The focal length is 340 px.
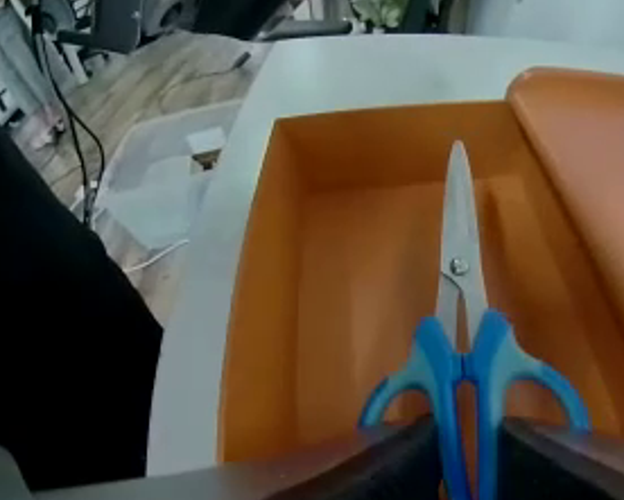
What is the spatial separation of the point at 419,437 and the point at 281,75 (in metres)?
0.378

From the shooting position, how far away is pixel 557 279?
15.5 cm

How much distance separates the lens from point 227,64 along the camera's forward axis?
7.997ft

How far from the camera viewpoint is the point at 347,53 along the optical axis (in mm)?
384

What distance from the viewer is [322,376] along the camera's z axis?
0.168 m

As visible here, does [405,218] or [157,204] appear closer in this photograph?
[405,218]

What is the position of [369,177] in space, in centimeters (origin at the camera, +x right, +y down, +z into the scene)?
(3.6, -4.7, 22.2)

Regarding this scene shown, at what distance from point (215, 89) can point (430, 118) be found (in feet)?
7.720

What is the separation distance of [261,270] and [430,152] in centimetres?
12.3

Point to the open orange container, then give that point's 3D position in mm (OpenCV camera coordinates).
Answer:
(333, 274), at (12, 14, 199)

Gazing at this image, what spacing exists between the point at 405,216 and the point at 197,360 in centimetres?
14.6

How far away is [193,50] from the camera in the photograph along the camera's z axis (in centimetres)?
273.9

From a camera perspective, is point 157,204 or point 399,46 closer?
point 399,46

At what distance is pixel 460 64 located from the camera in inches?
13.16

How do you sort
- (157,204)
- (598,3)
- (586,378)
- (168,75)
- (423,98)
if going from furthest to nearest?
(168,75) → (157,204) → (598,3) → (423,98) → (586,378)

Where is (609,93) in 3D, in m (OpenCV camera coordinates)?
(0.163, -0.096, 0.135)

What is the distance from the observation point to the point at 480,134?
0.183 meters

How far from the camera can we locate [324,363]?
171 mm
